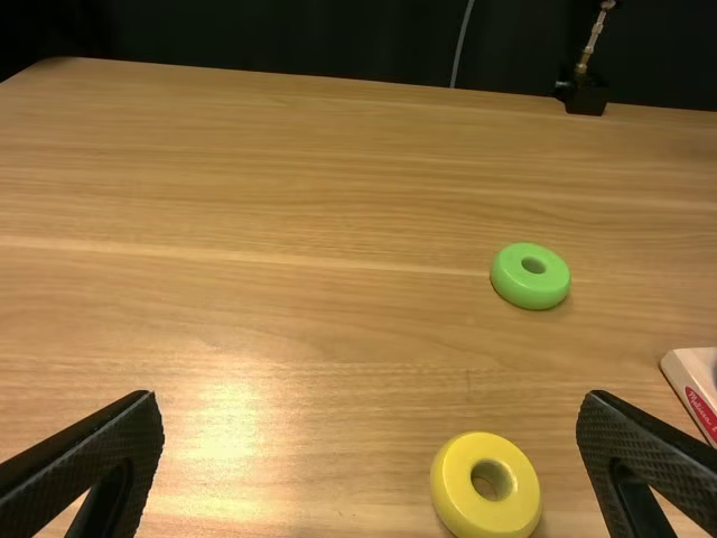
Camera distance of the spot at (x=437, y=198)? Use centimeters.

It's roughly 38.1 cm from the lens.

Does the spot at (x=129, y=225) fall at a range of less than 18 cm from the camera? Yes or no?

no

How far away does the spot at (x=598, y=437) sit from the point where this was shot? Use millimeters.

Estimated at 74 mm.

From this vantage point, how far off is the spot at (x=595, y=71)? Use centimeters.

The camera is 58.3 cm from the spot at (x=595, y=71).

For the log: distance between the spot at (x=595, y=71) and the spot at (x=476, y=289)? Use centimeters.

About 45.9 cm, straight-line.

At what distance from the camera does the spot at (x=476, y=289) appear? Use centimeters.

30.2 cm, roughly.

